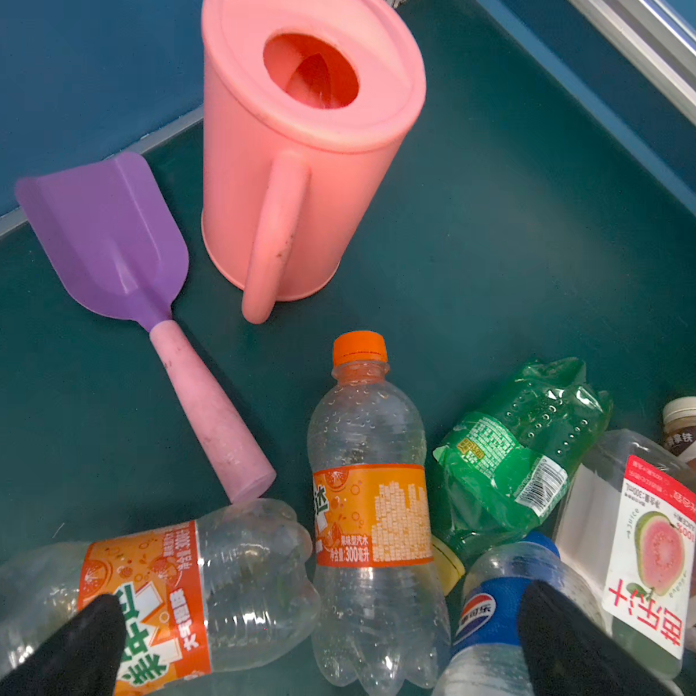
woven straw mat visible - False.
pixel of the orange-labelled bottle - x=368, y=434
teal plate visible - False.
fingertip plane to the purple scoop at x=109, y=241 - 7.0 inches.
